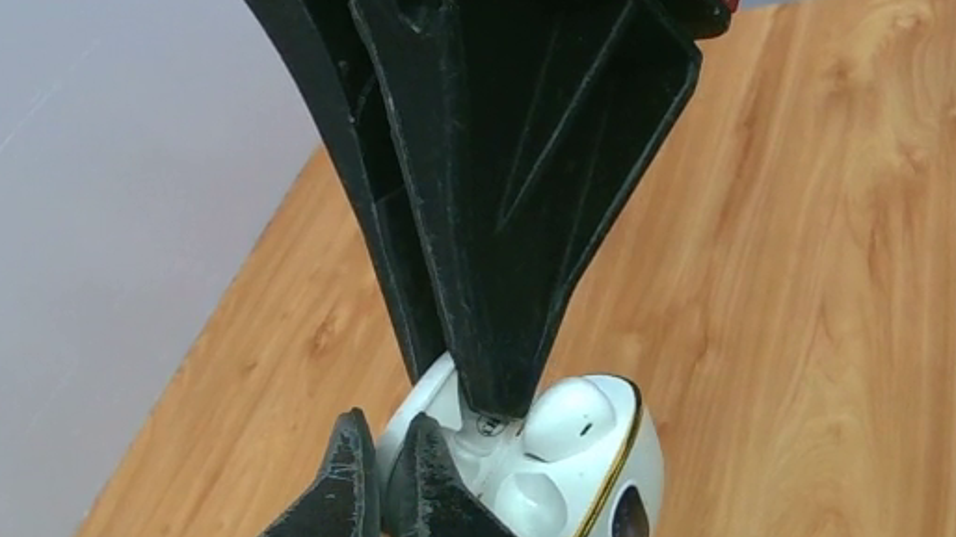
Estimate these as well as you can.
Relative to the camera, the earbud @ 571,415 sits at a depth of 151 mm.
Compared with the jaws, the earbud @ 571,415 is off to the right.
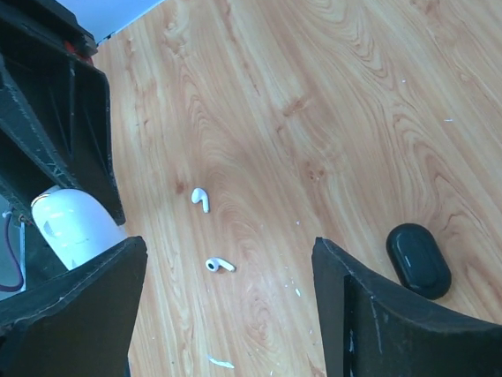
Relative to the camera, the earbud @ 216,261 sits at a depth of 412 mm.
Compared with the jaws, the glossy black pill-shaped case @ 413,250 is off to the right.
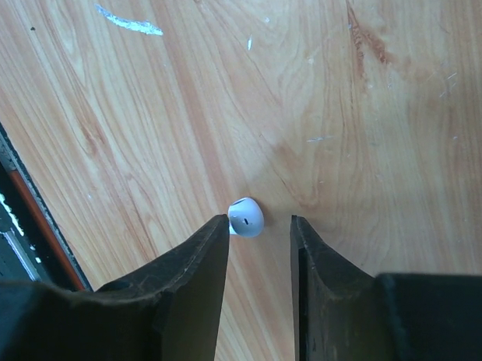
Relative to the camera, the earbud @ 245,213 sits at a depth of 155 mm.
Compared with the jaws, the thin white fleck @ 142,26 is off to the left.
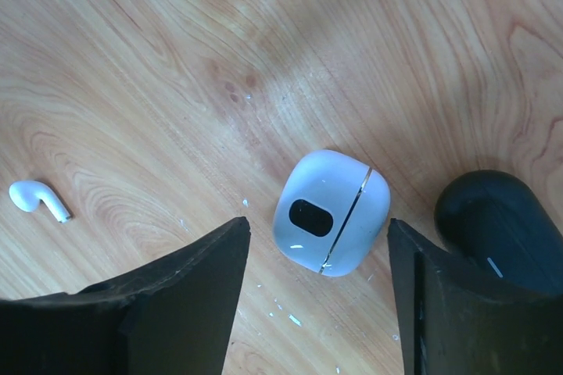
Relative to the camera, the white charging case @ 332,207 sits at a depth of 135 mm.
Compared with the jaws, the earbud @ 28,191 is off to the left.
